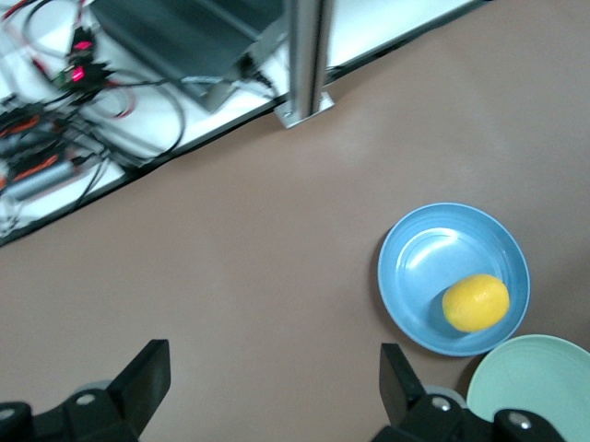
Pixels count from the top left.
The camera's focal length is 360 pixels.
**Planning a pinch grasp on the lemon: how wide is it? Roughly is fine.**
About 8 centimeters.

